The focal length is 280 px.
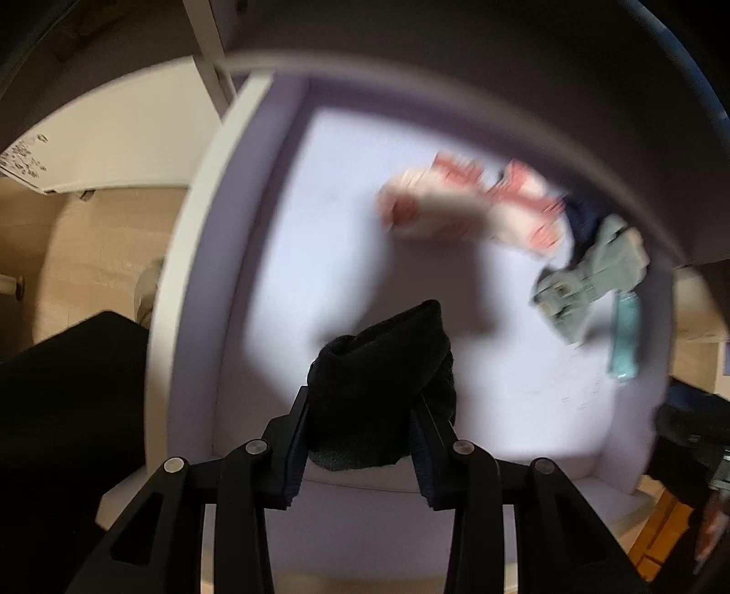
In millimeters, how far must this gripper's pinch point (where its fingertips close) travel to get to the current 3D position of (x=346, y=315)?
78

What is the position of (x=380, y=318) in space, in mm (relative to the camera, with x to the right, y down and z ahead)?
(14, 1, 200)

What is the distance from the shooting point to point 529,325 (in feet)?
0.686

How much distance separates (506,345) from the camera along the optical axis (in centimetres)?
20.7

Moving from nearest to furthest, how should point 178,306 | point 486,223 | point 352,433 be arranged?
point 352,433, point 178,306, point 486,223

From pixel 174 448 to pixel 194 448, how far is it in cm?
3.4

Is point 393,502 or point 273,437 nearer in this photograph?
point 273,437

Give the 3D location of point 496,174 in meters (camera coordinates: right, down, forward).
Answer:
(0.124, -0.131, 0.211)

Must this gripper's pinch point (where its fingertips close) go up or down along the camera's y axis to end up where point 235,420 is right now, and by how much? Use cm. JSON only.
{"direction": "down", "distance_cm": 4.6}

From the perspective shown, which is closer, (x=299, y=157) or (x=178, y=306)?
(x=178, y=306)

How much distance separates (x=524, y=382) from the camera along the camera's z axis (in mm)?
208

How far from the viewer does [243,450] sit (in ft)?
0.232

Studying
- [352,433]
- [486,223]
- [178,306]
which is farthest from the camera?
[486,223]

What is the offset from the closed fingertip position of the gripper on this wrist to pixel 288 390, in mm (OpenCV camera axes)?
(-53, 18, 64)

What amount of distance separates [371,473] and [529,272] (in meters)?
0.213

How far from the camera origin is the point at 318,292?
0.198 meters

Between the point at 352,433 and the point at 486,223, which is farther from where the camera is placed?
the point at 486,223

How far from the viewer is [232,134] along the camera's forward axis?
0.127 metres

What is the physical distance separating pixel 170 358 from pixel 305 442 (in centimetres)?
9.4

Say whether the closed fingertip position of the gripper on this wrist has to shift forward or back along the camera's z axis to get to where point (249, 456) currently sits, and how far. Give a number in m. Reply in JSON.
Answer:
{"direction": "back", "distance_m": 0.062}

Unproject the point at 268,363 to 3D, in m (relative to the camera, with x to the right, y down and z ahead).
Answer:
(-0.067, 0.033, 0.194)

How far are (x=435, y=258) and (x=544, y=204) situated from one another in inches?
4.17

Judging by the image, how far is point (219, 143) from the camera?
12.6cm

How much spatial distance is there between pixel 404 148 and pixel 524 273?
148mm

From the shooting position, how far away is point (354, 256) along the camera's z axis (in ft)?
0.656

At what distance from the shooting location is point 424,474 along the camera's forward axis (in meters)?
0.075

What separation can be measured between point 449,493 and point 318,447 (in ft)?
0.169
